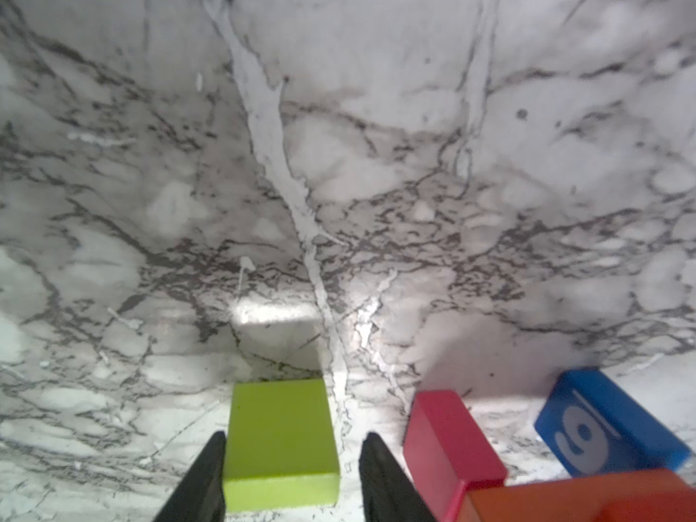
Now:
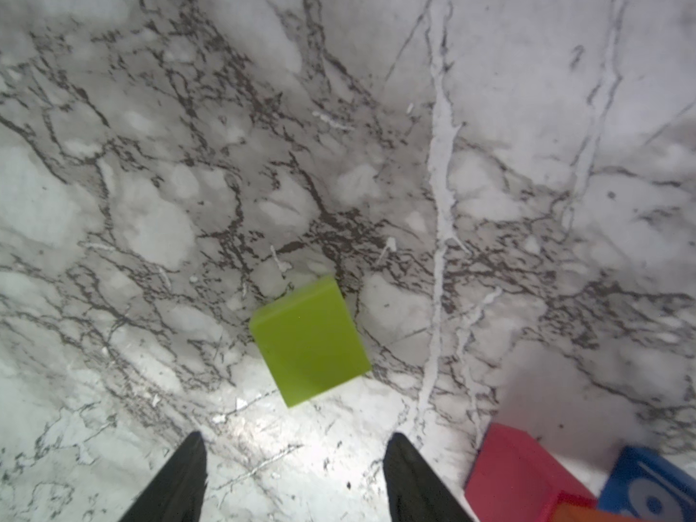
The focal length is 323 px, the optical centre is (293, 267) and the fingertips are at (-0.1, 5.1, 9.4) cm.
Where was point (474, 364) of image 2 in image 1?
[384, 349]
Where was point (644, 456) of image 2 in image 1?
[579, 383]
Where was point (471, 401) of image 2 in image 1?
[390, 381]
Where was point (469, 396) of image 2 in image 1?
[387, 378]
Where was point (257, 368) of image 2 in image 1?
[159, 416]
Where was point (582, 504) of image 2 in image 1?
[490, 486]
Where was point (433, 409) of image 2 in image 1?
[353, 398]
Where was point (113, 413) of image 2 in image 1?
[45, 483]
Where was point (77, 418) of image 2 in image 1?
[16, 494]
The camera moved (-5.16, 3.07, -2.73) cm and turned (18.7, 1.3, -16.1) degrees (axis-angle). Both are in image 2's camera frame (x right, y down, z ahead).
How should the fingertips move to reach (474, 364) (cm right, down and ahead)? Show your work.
Same point in image 1: (384, 349)
Lens distortion: small
Corrected for the turn = (384, 349) rotated by (-18.7, -1.3, 16.1) degrees = (344, 501)
Parallax in y = 501 - 364 = 137 px
Pixels from centre = 501 - 267 = 234 px
Depth = (focal length · move down - pixels from centre · move ahead) / parallax = (323 · 3.07 - 234 · (-2.73)) / 137 = (991.61 - (-638.82)) / 137 = 1630.43 / 137 = 11.9 cm
Right of the camera ≈ 6.6 cm
Down from the camera ≈ 3.3 cm
From the fingertips = (right, down, depth) - fingertips = (6.6, 3.3, 11.9) - (-0.1, 5.1, 9.4) = (6.7, -1.8, 2.5) cm
Between the fingers? no
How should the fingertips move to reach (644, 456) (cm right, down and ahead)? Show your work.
Same point in image 1: (579, 383)
Lens distortion: small
Corrected for the turn = (579, 383) rotated by (-18.7, -1.3, 16.1) degrees = (566, 619)
Parallax in y = 619 - 456 = 163 px
Pixels from centre = 619 - 267 = 352 px
Depth = (focal length · move down - pixels from centre · move ahead) / parallax = (323 · 3.07 - 352 · (-2.73)) / 163 = (991.61 - (-960.96)) / 163 = 1952.57 / 163 = 12.0 cm
Right of the camera ≈ 13.1 cm
Down from the camera ≈ 6.6 cm
From the fingertips = (right, down, depth) - fingertips = (13.1, 6.6, 12.0) - (-0.1, 5.1, 9.4) = (13.2, 1.5, 2.6) cm
Between the fingers? no
